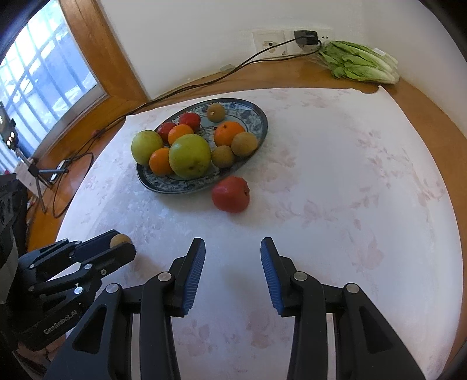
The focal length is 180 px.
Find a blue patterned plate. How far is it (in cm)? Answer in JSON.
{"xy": [240, 111], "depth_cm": 23.3}
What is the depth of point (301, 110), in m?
0.222
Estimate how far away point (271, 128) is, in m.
0.214
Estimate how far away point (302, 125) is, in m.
0.204
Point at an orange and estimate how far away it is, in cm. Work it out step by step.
Location: (226, 131)
Edge pixels: (215, 144), (237, 122)
Span in pixels = sqrt((237 - 215)^2 + (144 - 122)^2) = 31 px
Physical span: about 3.3 cm
Distance from the camera = focal length * physical span / span in pixels = 180 * 3.3 / 31 = 19.2 cm
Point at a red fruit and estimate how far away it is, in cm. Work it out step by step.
Location: (231, 194)
Edge pixels: (211, 194), (249, 194)
Span in pixels = 249 - 211 = 38 px
Physical span: about 3.1 cm
Distance from the camera = focal length * physical span / span in pixels = 180 * 3.1 / 38 = 14.7 cm
